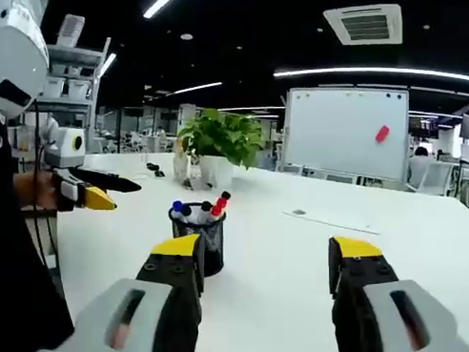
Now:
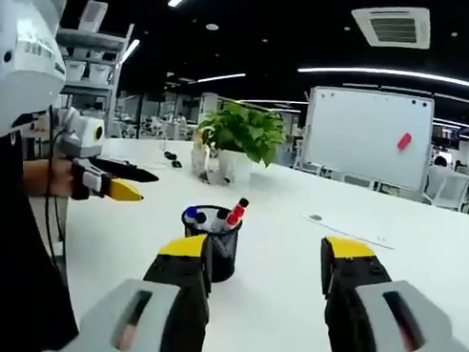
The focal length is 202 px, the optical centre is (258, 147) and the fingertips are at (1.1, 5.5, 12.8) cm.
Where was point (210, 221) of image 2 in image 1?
[195, 214]
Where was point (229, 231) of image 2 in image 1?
[214, 222]
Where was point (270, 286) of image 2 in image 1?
[260, 278]
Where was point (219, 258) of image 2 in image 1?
[208, 252]
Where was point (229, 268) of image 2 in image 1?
[218, 262]
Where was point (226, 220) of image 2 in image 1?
[210, 212]
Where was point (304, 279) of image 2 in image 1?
[296, 270]
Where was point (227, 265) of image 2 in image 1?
[216, 259]
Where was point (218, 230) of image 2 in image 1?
[204, 222]
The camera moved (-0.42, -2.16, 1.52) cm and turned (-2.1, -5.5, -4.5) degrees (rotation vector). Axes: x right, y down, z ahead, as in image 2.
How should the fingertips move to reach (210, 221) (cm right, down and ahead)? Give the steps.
Match in image 1: (195, 214)
Lens distortion: small
Without the rotation = (195, 214) rotated by (2.1, 5.5, 4.5) degrees = (212, 200)
Shift in y = 200 - 221 = -21 px
Pixels from centre = 200 - 147 = 53 px
Depth = (focal length * move down - pixels from centre * move ahead) / shift = (202 * (-2.16) - 53 * 1.52) / (-21) = (-436.32 - 80.56) / (-21) = -516.88 / (-21) = 24.6 cm
Right of the camera: about -6.4 cm
Down from the camera: about 9.7 cm
Offset = (right, down, depth) - fingertips = (-6.4, 9.7, 24.6) - (1.1, 5.5, 12.8) = (-7.5, 4.2, 11.8) cm
Between the fingers? no
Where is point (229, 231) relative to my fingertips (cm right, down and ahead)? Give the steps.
Match in image 1: (214, 222)
Lens distortion: small
Without the rotation = (214, 222) rotated by (2.1, 5.5, 4.5) degrees = (229, 210)
Shift in y = 210 - 231 = -21 px
Pixels from centre = 210 - 147 = 63 px
Depth = (focal length * move down - pixels from centre * move ahead) / shift = (202 * (-2.16) - 63 * 1.52) / (-21) = (-436.32 - 95.76) / (-21) = -532.08 / (-21) = 25.3 cm
Right of the camera: about -4.0 cm
Down from the camera: about 11.4 cm
Offset = (right, down, depth) - fingertips = (-4.0, 11.4, 25.3) - (1.1, 5.5, 12.8) = (-5.1, 5.9, 12.5) cm
Between the fingers? no
